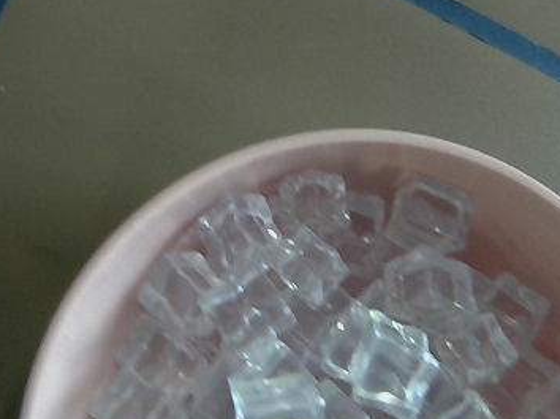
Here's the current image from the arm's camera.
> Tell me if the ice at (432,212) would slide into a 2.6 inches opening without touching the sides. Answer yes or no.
yes
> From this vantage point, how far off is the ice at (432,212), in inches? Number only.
10.4
